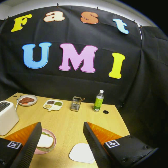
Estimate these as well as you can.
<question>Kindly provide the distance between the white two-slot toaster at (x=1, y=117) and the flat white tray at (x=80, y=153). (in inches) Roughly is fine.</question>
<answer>That's roughly 18 in.</answer>
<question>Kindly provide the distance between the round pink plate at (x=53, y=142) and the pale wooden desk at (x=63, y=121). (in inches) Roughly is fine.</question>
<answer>That's roughly 9 in.</answer>
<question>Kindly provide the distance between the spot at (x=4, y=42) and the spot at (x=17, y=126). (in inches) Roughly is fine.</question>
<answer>That's roughly 43 in.</answer>
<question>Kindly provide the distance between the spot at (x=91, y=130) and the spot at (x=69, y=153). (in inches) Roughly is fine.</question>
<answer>That's roughly 14 in.</answer>
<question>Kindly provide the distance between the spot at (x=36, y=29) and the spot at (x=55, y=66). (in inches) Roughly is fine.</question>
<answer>That's roughly 21 in.</answer>
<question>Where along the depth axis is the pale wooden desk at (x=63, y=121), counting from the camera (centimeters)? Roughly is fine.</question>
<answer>Somewhere near 52 cm.</answer>
